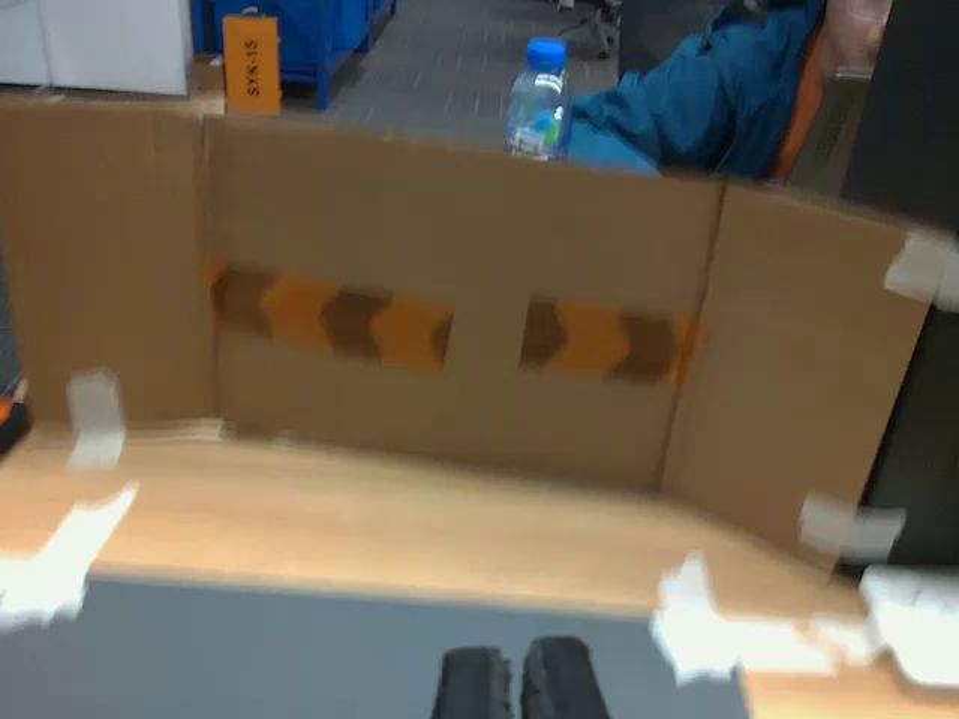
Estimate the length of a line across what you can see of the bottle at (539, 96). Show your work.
Physical size ≈ 6.3 cm
Edge pixels: (511, 92), (567, 101)
Apparent size = √((567 − 511)² + (101 − 92)²) = 57 px
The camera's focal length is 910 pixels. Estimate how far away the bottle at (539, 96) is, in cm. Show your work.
Distance from the camera = focal length × physical size / apparent size = 910 × 6.3 / 57 = 100.6 cm
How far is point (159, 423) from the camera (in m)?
0.635
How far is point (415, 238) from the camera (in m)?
0.567
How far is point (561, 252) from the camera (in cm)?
56.4
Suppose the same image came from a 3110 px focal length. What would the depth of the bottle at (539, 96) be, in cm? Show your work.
Distance from the camera = focal length × physical size / apparent size = 3110 × 6.3 / 57 = 343.7 cm
